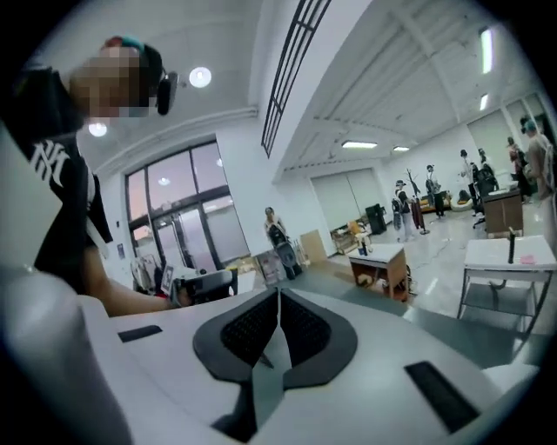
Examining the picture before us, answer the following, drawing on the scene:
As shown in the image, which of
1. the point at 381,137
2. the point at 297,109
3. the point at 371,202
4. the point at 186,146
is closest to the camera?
the point at 297,109

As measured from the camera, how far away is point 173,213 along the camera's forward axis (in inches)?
119.99

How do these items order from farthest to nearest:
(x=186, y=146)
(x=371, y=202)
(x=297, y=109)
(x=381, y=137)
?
(x=371, y=202) → (x=186, y=146) → (x=381, y=137) → (x=297, y=109)

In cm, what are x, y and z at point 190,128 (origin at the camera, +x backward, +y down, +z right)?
(-285.7, -283.3, -258.6)

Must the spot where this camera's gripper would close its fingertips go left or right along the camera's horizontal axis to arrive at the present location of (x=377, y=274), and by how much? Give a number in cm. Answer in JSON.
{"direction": "right", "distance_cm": 121.2}

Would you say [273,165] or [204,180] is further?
[204,180]

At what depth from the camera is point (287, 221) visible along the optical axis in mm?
3559

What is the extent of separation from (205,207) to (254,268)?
2157mm

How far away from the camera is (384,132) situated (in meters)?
2.33

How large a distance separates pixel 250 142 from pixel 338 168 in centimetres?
305.4

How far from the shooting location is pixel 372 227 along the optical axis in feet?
13.85

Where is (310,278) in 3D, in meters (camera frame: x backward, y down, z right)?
(-2.319, 0.991, 0.577)

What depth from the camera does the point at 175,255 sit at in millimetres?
2965

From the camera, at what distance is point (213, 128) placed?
3.23 meters

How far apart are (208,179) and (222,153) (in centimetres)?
85.1

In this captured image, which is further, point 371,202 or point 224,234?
point 371,202

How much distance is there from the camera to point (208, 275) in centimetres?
21.2

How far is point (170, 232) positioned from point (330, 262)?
14.242ft

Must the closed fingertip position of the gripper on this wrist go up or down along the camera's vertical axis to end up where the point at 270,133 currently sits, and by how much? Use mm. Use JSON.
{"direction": "up", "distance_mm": 2298}

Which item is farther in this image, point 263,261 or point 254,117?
point 254,117

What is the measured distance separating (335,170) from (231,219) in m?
3.69

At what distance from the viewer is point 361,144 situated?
236.6cm

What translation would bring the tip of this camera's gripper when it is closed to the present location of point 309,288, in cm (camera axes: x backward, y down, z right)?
(-184.9, 96.4, 48.8)

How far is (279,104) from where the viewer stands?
6.414 feet

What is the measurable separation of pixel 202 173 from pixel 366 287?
14.969ft

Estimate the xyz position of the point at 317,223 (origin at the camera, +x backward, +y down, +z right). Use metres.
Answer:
(-3.755, -0.050, 1.110)

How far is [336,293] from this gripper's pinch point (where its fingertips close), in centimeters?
186.3
